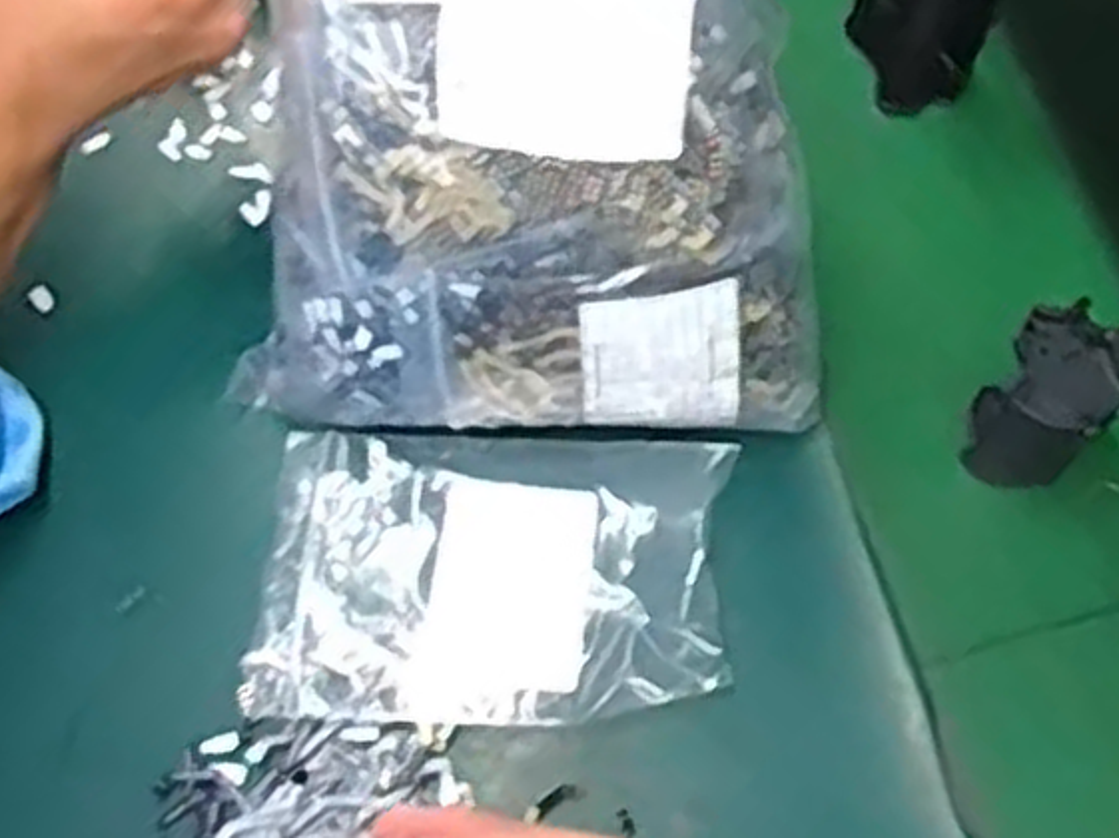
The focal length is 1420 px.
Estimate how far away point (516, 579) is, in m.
0.442
